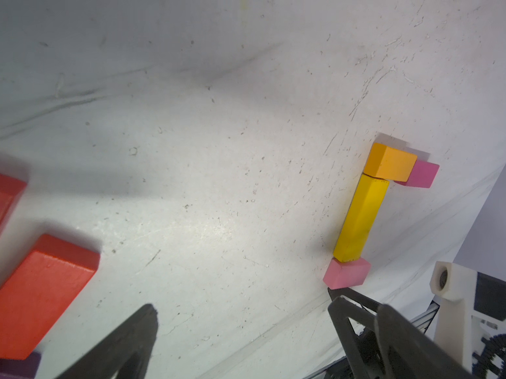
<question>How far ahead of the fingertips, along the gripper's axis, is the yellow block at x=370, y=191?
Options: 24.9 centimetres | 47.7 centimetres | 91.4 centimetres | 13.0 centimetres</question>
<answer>13.0 centimetres</answer>
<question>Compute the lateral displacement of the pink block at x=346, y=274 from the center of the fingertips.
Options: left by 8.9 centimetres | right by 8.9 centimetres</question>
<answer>right by 8.9 centimetres</answer>
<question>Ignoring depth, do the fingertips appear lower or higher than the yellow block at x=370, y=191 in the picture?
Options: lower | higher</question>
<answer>lower</answer>
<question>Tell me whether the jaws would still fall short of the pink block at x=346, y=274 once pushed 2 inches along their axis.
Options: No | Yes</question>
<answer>Yes</answer>
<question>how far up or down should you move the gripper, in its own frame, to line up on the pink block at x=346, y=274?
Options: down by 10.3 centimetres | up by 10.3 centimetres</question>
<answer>down by 10.3 centimetres</answer>
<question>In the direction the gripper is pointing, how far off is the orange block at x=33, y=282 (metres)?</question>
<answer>0.013 metres.</answer>
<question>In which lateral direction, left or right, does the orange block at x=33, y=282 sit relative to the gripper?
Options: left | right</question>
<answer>left</answer>
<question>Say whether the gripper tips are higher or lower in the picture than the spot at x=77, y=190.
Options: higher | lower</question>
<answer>lower</answer>
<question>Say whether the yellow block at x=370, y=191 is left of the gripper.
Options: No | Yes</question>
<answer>No</answer>
